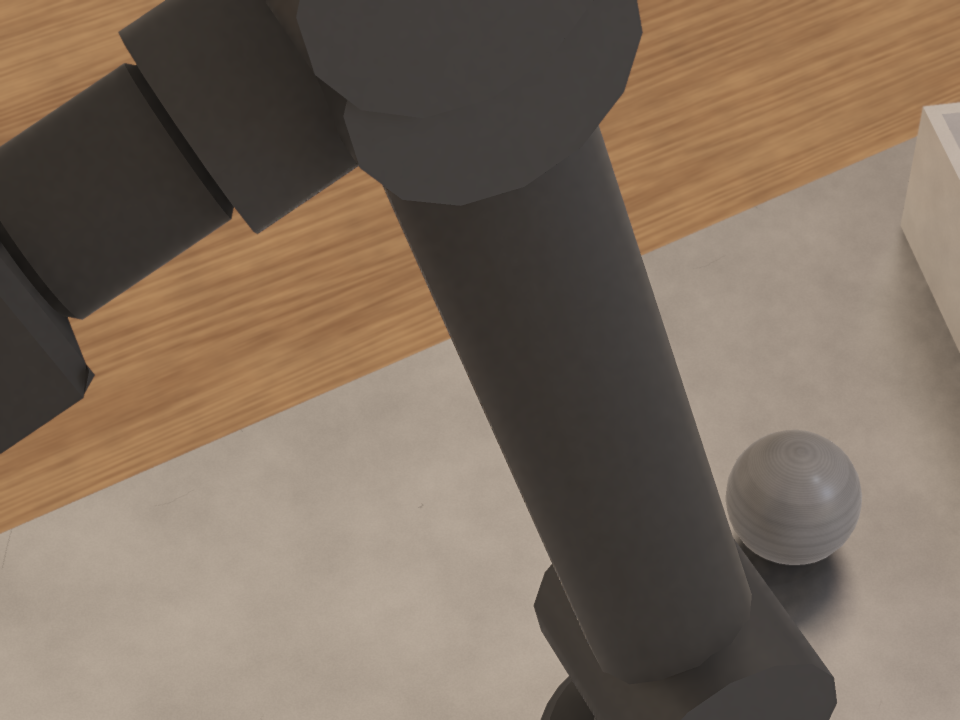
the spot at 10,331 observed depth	21.1 inches.
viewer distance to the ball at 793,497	37.0 inches.
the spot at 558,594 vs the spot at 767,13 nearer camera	The spot at 558,594.
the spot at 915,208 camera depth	43.6 inches.
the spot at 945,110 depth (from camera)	42.4 inches.
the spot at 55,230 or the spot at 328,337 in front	The spot at 55,230.
